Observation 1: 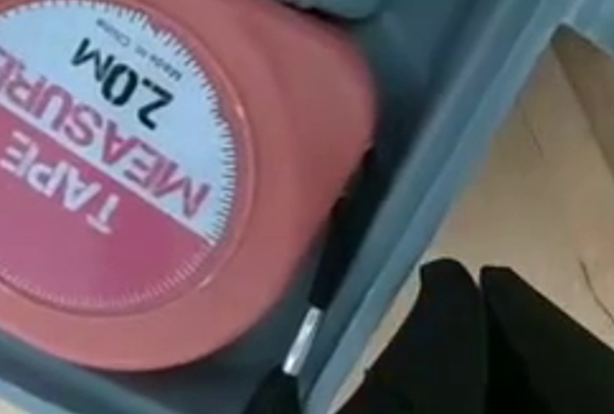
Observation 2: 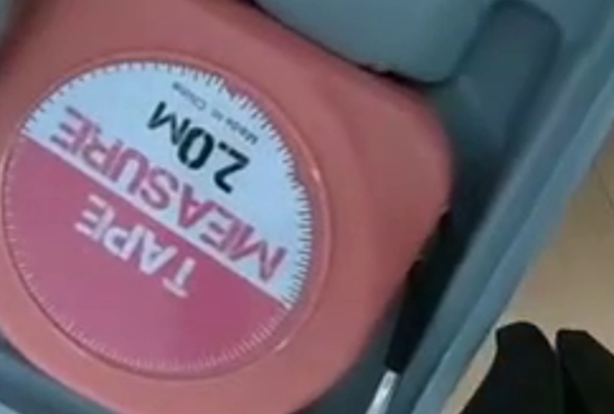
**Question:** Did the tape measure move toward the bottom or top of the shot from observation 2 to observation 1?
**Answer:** top

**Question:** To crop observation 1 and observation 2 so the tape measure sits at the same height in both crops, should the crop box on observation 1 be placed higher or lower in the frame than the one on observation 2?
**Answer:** higher

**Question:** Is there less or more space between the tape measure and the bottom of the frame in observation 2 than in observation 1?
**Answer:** less

